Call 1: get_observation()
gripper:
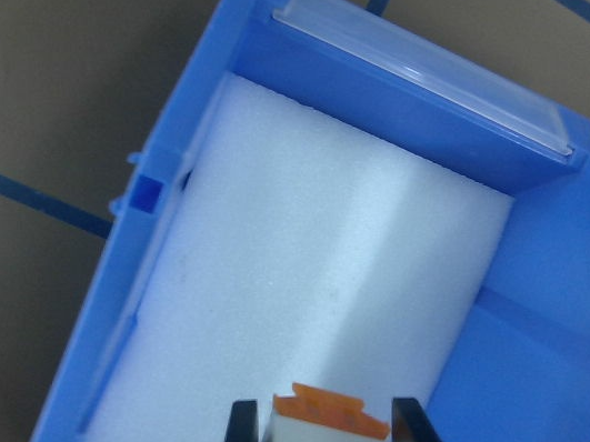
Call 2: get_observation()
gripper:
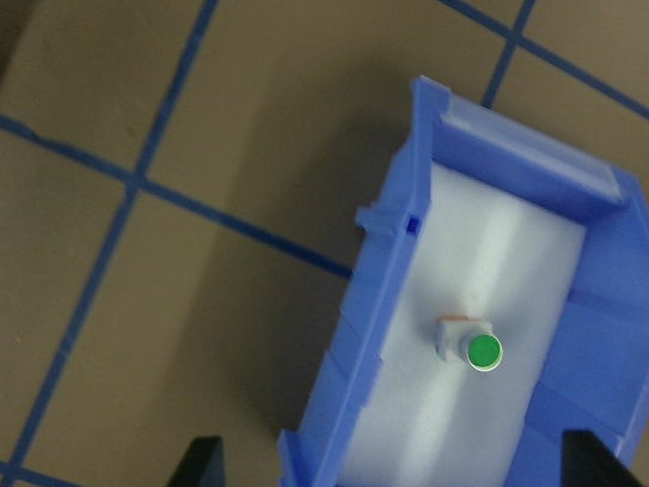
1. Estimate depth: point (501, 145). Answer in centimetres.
40.5
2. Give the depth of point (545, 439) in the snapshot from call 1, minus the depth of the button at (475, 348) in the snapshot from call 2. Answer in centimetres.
-18.6
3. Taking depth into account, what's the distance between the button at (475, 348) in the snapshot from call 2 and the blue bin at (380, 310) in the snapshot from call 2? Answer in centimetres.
13.1
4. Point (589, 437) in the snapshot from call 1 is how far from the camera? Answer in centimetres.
21.8
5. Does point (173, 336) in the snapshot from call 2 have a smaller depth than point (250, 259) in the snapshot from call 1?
no
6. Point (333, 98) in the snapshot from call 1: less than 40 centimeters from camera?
yes
